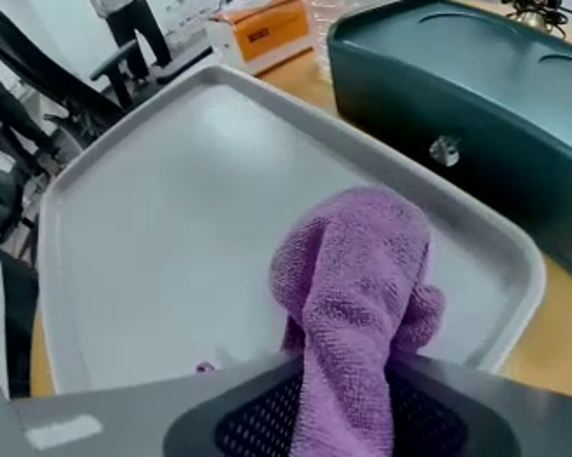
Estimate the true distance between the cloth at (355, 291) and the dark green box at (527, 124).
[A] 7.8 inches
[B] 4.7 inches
[B] 4.7 inches
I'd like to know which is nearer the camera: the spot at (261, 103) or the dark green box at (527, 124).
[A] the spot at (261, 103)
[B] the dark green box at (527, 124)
[B] the dark green box at (527, 124)
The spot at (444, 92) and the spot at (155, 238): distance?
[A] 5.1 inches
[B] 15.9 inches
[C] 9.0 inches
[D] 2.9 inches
[C] 9.0 inches
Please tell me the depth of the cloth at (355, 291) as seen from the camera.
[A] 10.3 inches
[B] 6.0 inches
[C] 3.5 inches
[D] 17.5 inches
[C] 3.5 inches
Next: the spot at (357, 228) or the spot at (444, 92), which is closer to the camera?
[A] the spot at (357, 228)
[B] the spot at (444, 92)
[A] the spot at (357, 228)
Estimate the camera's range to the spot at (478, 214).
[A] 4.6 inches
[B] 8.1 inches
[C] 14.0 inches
[A] 4.6 inches
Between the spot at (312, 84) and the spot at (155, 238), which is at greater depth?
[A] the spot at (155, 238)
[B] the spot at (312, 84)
[B] the spot at (312, 84)
